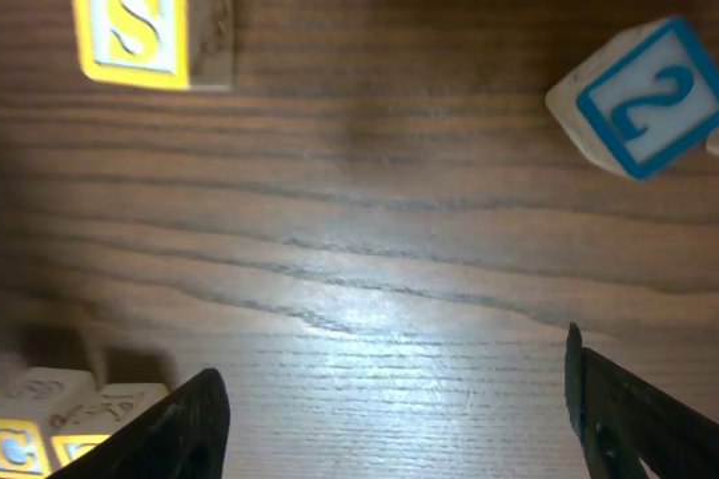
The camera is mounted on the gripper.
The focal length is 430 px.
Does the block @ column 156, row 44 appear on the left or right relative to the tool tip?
left
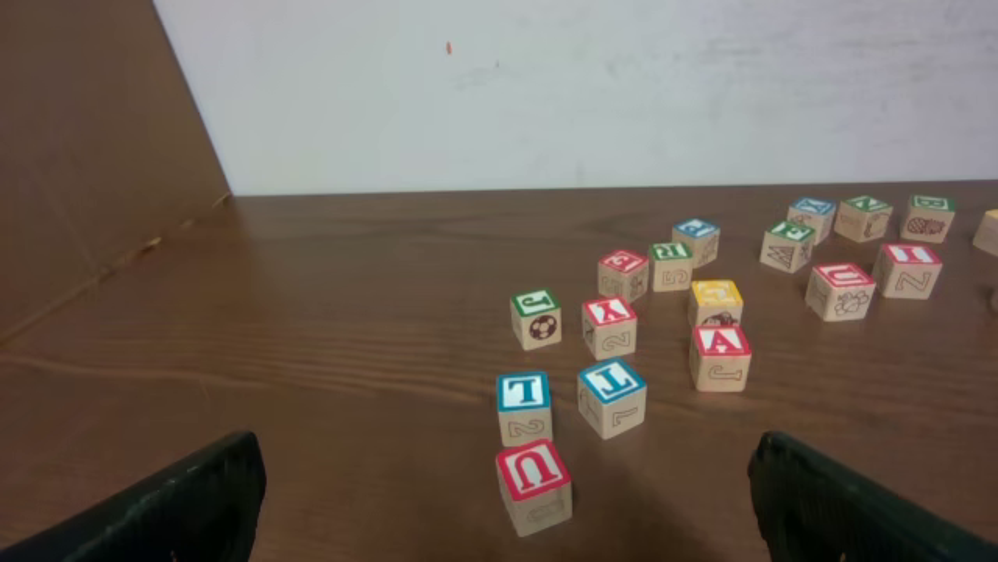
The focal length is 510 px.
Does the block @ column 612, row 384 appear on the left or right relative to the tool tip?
right
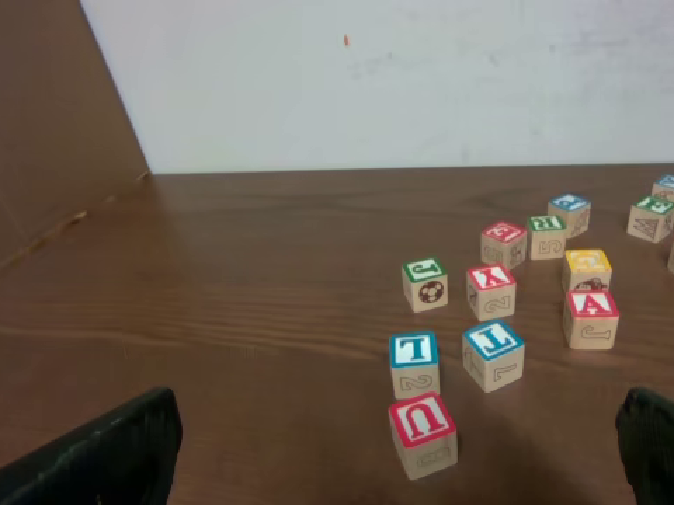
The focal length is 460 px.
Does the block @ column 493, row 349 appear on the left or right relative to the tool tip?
right
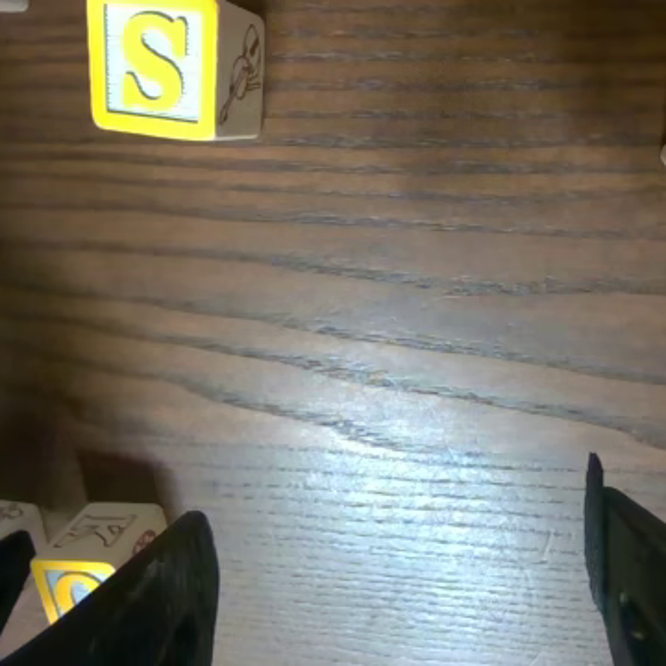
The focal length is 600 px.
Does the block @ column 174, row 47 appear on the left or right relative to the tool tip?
left
